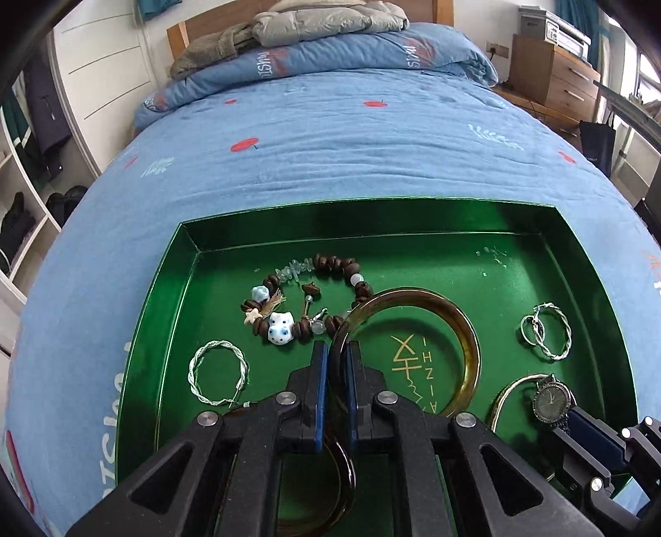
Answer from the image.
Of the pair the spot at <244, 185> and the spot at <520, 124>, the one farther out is the spot at <520, 124>.
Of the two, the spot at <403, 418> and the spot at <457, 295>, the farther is the spot at <457, 295>.
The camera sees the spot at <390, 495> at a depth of 3.4 in.
